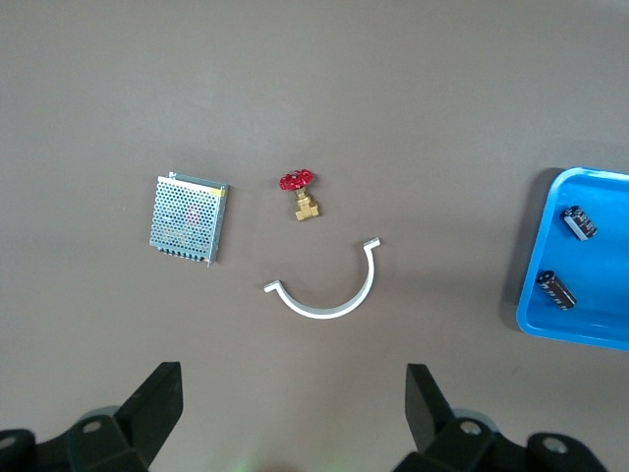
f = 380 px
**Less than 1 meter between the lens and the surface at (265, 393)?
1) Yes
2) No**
1)

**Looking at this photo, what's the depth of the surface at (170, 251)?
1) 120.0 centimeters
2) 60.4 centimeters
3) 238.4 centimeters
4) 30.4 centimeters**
2)

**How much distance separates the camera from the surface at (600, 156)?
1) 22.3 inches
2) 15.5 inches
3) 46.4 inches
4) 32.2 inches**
1)

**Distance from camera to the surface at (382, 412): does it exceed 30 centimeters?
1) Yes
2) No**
1)

